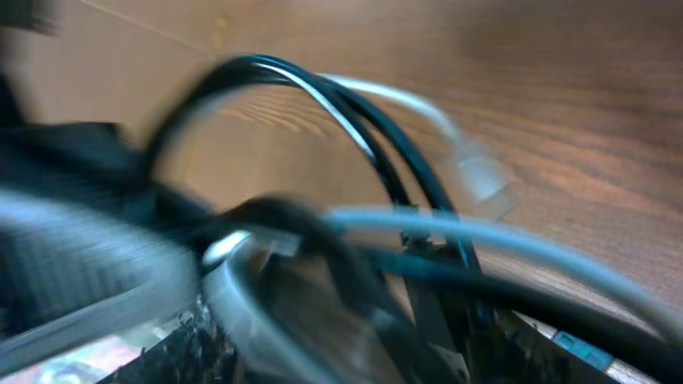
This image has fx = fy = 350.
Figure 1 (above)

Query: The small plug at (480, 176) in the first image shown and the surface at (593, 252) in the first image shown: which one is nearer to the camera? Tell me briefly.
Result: the surface at (593, 252) in the first image shown
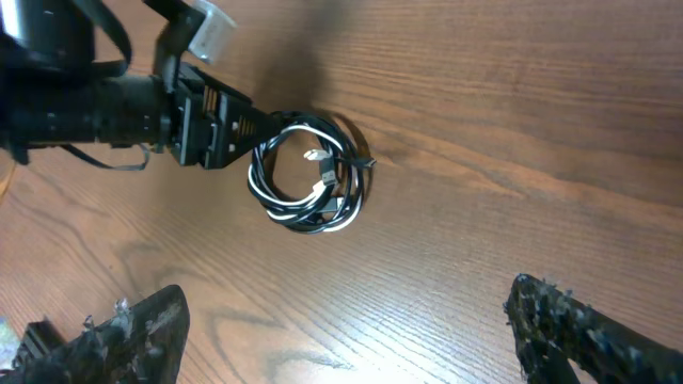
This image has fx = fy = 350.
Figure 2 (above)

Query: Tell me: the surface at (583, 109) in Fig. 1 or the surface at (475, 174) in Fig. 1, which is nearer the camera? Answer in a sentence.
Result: It's the surface at (583, 109) in Fig. 1.
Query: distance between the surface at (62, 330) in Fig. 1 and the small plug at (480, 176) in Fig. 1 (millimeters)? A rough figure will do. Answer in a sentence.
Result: That's roughly 275 mm.
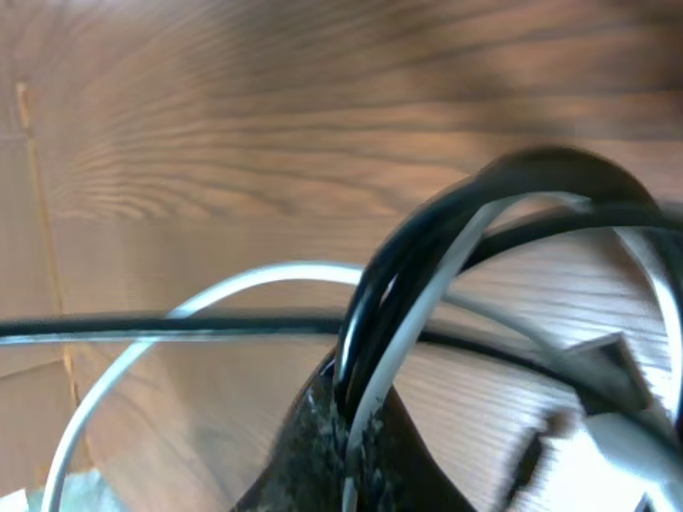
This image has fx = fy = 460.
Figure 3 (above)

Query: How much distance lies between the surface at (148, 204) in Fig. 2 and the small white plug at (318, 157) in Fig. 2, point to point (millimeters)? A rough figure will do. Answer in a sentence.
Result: My estimate is 294 mm.
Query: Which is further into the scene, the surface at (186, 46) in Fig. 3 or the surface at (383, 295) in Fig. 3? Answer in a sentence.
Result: The surface at (186, 46) in Fig. 3 is the farther one.
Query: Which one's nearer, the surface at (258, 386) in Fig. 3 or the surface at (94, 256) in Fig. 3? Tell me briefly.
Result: Looks like the surface at (258, 386) in Fig. 3.
